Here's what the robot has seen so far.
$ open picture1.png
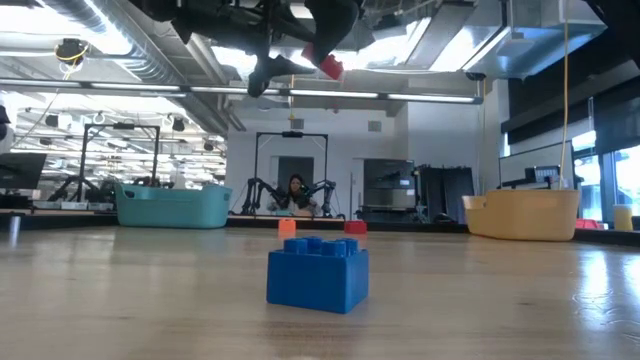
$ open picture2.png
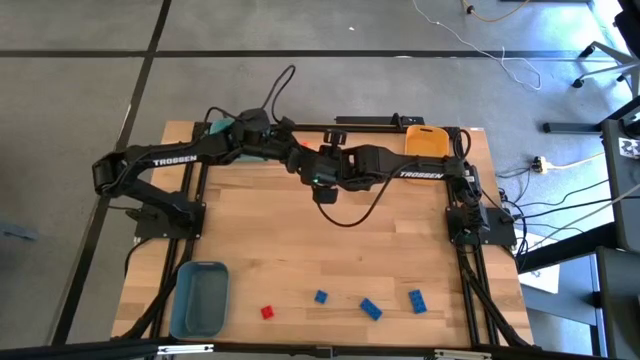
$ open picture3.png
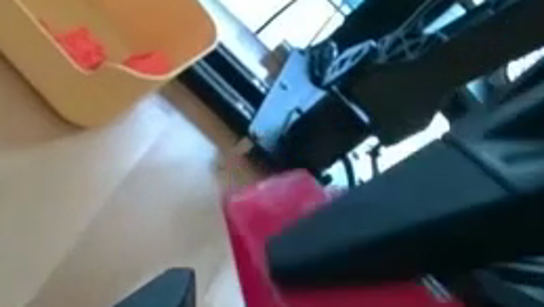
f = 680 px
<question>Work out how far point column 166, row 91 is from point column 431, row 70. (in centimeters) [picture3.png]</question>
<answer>22.6 cm</answer>
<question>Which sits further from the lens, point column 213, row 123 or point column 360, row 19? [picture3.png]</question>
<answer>Point column 360, row 19</answer>
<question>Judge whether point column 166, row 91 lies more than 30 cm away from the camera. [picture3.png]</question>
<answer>Yep</answer>
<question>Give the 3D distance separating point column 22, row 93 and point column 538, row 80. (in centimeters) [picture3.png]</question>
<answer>41.4 cm</answer>
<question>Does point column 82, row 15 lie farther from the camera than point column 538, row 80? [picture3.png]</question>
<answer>Yep</answer>
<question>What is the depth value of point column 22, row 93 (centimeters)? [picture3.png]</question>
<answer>47.4 cm</answer>
